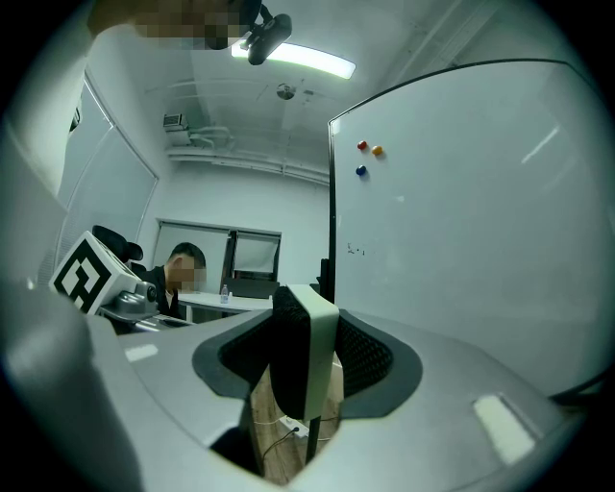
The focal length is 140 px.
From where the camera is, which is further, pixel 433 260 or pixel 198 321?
pixel 198 321

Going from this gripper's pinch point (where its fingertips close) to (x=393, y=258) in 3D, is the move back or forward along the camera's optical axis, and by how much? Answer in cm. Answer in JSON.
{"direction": "forward", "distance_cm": 15.9}

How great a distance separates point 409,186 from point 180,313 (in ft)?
6.89

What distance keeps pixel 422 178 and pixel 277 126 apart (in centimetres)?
266.4

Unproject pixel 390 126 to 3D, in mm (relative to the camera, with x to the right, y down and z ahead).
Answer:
(232, -330, 311)

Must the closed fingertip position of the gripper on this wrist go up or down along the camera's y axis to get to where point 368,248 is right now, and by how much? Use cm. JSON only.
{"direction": "up", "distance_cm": 4.1}

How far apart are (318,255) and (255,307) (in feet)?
4.25

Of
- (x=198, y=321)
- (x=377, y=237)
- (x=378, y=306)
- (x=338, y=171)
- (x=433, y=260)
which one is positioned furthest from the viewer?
(x=198, y=321)

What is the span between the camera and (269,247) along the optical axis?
2.35m

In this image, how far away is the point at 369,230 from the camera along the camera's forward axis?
1.032 ft

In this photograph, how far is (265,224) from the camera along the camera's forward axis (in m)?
2.24

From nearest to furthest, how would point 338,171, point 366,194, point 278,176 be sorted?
point 366,194 → point 338,171 → point 278,176

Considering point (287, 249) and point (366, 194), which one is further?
point (287, 249)

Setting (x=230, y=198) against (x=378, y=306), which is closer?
(x=378, y=306)

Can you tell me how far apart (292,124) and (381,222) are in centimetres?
261.7

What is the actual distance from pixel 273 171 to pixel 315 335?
2523 mm

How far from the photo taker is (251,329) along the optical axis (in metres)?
0.07

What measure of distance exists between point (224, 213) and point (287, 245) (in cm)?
113.5

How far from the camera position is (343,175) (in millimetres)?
401

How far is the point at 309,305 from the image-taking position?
0.270 ft

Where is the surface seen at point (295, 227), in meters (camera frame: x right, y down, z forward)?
(-0.212, -0.259, 2.361)

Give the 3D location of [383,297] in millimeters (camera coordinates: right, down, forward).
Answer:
(151, 109, 261)

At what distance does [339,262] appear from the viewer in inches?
13.90

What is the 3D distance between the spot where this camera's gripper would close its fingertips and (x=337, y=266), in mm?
260

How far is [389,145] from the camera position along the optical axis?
1.013ft

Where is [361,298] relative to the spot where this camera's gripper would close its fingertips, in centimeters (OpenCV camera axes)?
(12.3, 6.7, 18.7)

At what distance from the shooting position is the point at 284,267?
220.2 cm
